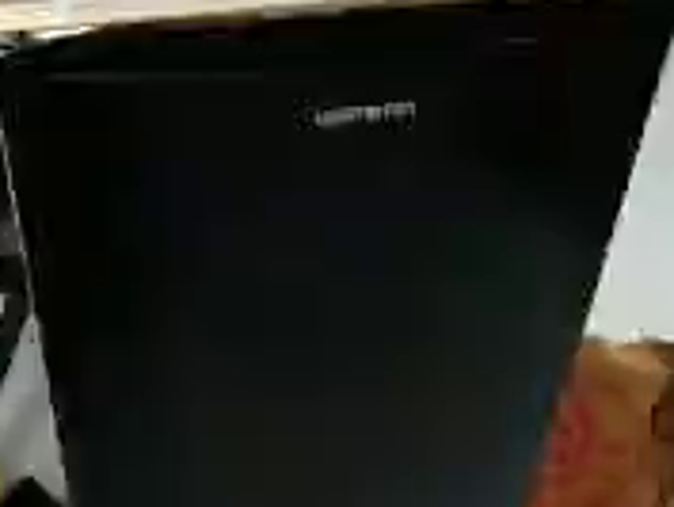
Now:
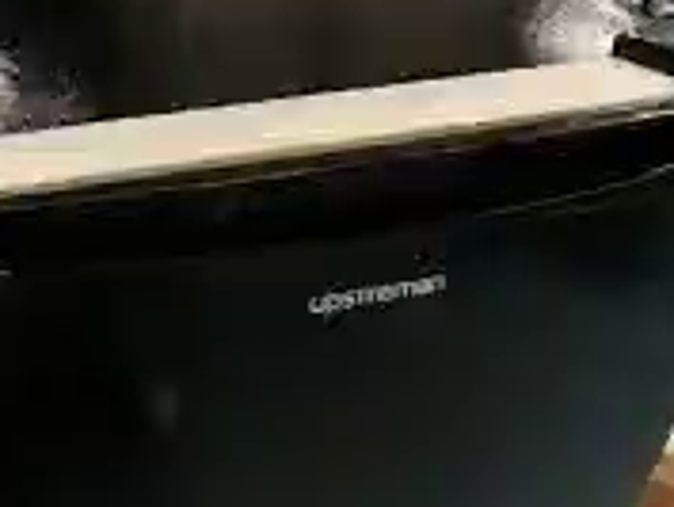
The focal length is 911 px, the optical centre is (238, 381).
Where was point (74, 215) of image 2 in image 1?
[149, 41]
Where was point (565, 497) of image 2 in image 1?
[517, 316]
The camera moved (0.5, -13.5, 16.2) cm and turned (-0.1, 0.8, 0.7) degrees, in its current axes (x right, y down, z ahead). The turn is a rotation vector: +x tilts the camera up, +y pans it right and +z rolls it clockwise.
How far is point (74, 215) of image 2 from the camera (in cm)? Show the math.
Match in image 1: (149, 41)
Lens distortion: small
Without the rotation = (149, 41) rotated by (0.1, -0.8, -0.7) degrees = (132, 40)
Shift in y = 40 - 215 = -175 px
Pixels from centre = 40 - 381 = -341 px
Depth = (focal length * move down - pixels from centre * move ahead) / shift = (911 * (-13.5) - (-341) * 16.2) / (-175) = (-12298.5 - (-5524.2)) / (-175) = -6774.3 / (-175) = 38.7 cm
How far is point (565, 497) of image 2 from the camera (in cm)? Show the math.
Match in image 1: (517, 316)
Lens distortion: small
Without the rotation = (517, 316) rotated by (0.1, -0.8, -0.7) degrees = (502, 311)
Shift in y = 311 - 497 = -186 px
Pixels from centre = 311 - 381 = -70 px
Depth = (focal length * move down - pixels from centre * move ahead) / shift = (911 * (-13.5) - (-70) * 16.2) / (-186) = (-12298.5 - (-1134)) / (-186) = -11164.5 / (-186) = 60.0 cm
